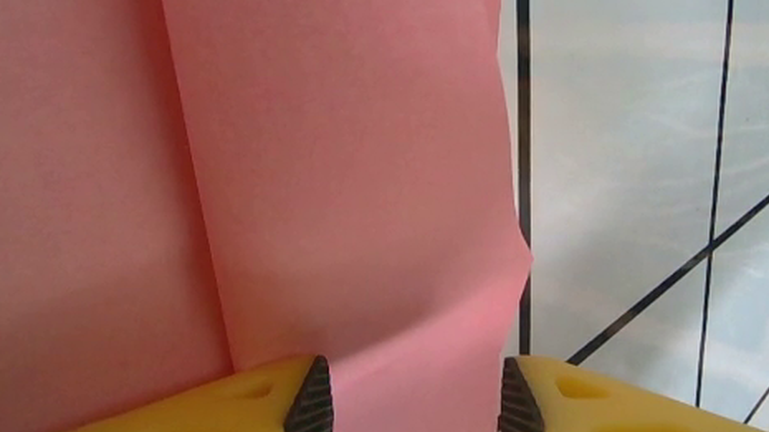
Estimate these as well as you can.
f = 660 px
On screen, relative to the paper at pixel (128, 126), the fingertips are lower.
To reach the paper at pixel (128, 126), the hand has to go left.
